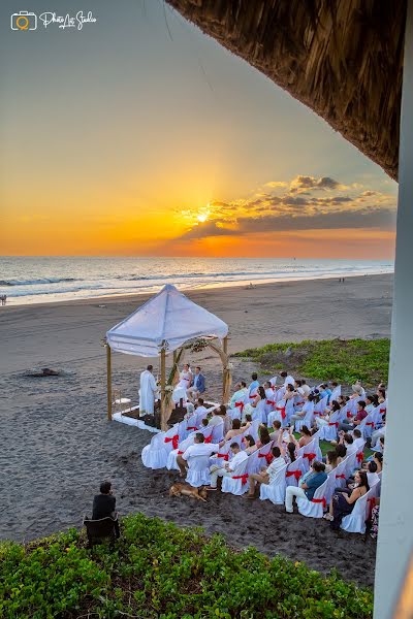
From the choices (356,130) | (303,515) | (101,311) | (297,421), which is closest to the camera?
(356,130)

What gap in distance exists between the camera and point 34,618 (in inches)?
182

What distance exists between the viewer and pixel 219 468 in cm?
864

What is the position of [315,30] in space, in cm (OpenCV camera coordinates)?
(43, -110, 187)

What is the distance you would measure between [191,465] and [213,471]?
42 centimetres

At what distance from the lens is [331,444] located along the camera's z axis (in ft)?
35.3

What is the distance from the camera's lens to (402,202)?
1804 millimetres

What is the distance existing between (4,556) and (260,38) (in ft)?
20.6

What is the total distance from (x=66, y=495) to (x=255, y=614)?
15.7 feet

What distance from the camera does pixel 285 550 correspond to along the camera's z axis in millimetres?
6762

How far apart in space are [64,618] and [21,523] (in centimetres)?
316

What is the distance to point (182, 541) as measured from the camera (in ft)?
20.6

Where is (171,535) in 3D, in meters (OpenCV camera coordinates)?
(-0.47, 3.10, 6.45)

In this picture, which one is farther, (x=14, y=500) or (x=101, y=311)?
(x=101, y=311)

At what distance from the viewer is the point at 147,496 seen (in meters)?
8.41

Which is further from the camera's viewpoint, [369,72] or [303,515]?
[303,515]

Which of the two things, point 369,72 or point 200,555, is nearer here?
point 369,72

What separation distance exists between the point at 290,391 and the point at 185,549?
6537 millimetres

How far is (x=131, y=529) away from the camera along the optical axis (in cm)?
642

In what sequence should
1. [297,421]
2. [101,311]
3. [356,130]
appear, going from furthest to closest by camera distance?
[101,311] → [297,421] → [356,130]

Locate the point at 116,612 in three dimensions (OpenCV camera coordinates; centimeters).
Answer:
(-92, 308, 480)

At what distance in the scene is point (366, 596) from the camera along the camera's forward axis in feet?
16.5

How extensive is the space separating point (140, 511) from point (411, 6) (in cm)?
777
